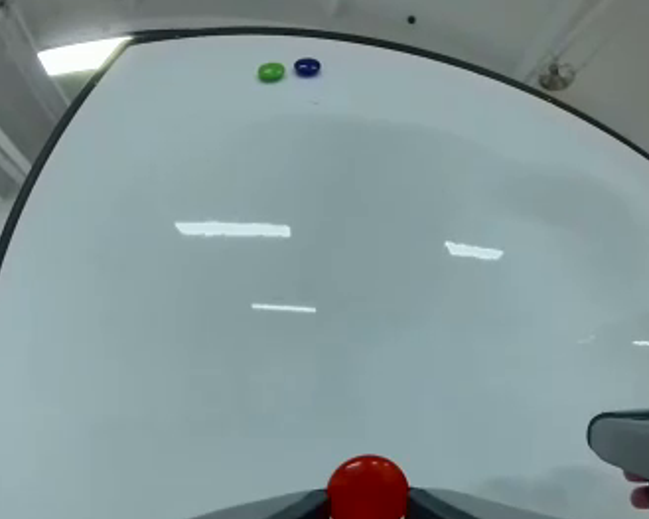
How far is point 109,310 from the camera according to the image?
215 millimetres

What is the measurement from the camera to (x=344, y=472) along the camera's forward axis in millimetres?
95

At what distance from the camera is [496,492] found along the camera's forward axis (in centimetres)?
15.4

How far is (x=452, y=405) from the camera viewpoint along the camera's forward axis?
0.610ft

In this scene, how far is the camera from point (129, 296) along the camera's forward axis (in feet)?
0.722

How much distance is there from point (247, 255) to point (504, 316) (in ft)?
0.704

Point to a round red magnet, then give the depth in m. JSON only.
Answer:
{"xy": [369, 498], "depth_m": 0.089}

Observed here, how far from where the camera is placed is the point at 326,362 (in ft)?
0.657

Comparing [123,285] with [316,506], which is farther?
[123,285]

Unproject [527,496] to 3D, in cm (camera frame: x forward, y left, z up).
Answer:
(15.0, -15.9, -18.1)

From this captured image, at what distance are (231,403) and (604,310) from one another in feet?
1.180

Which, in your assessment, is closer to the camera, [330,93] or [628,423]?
[628,423]

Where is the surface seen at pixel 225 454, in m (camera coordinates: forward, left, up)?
(0.171, 0.072, -0.127)

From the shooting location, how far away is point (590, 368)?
0.650ft

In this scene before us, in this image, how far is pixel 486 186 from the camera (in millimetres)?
277

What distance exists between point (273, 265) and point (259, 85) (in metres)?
0.220

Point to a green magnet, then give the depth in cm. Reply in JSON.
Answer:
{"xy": [271, 72], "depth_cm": 32.6}

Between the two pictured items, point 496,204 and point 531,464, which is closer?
point 531,464

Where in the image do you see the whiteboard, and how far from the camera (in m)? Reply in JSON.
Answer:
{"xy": [379, 291], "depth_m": 0.224}

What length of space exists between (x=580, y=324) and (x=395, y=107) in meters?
0.295
